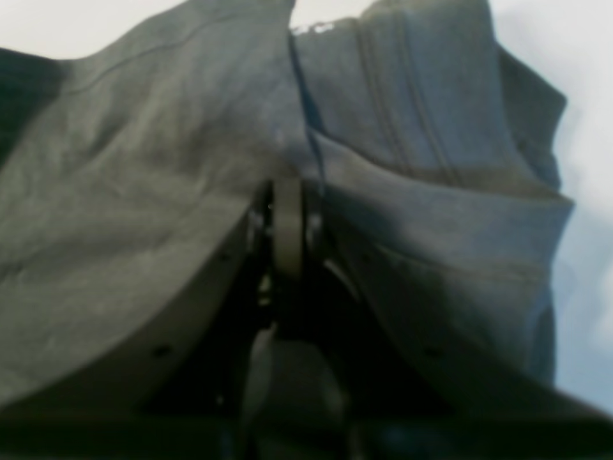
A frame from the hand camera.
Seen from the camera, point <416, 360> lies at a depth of 56 mm.
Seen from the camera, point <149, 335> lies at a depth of 61 mm.
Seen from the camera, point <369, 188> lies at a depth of 116 mm.
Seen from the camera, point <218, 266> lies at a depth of 82 mm.
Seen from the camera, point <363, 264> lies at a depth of 82 mm.
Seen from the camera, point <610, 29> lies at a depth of 120 mm.
